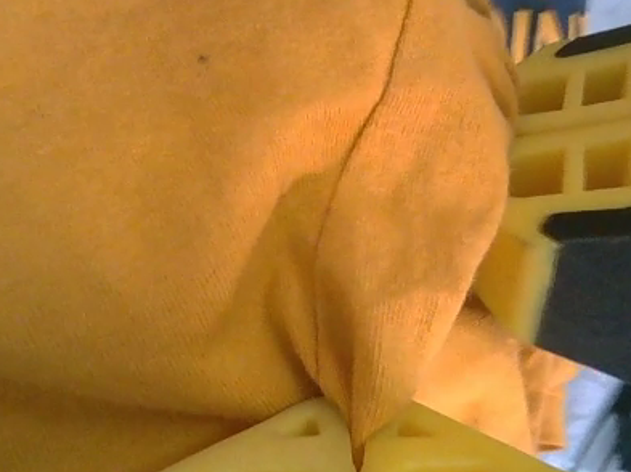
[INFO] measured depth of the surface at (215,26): 0.084 m.
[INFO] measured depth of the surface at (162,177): 0.083 m.
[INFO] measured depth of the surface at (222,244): 0.084 m.
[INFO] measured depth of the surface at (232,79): 0.084 m.
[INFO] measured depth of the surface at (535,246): 0.097 m.
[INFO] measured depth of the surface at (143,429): 0.093 m.
